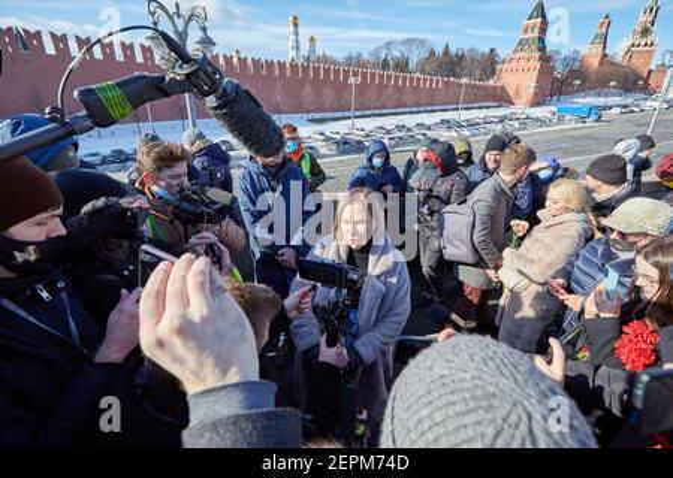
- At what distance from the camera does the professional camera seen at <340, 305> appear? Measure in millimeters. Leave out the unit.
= 1285
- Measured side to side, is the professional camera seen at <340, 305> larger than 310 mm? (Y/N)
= N.
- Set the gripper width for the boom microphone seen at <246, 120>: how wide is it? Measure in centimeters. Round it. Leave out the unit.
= 9
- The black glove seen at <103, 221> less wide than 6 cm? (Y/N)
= N.
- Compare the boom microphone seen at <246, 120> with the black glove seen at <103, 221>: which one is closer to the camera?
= boom microphone
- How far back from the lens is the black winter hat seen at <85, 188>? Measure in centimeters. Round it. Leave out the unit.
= 138
